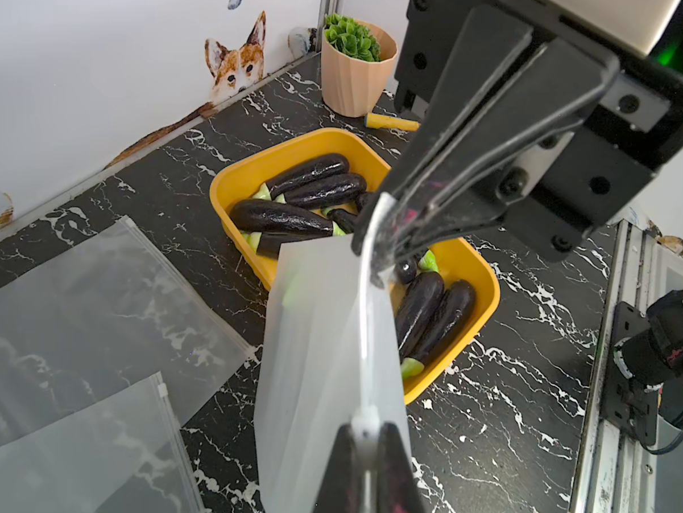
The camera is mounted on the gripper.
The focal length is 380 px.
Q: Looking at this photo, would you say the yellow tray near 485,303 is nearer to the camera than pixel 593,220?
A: No.
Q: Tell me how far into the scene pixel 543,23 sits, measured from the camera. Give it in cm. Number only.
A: 10
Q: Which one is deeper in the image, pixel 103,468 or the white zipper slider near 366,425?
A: pixel 103,468
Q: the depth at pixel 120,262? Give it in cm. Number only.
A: 49
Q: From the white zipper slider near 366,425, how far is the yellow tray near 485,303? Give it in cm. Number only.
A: 44
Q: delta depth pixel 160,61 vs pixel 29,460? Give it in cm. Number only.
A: 17
